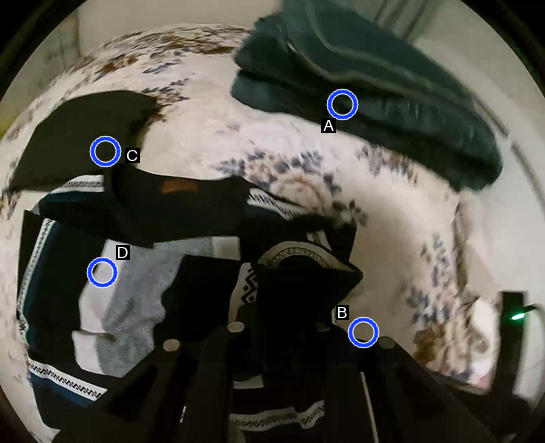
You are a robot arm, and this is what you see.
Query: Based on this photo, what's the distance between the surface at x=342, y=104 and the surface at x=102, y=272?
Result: I get 45.1 centimetres.
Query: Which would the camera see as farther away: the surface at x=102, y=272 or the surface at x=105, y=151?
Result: The surface at x=105, y=151, it's more distant.
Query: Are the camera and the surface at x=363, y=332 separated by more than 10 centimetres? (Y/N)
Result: Y
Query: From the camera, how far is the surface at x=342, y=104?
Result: The surface at x=342, y=104 sits about 31.9 centimetres away.
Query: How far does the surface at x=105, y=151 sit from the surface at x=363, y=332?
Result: Just about 43.7 centimetres.
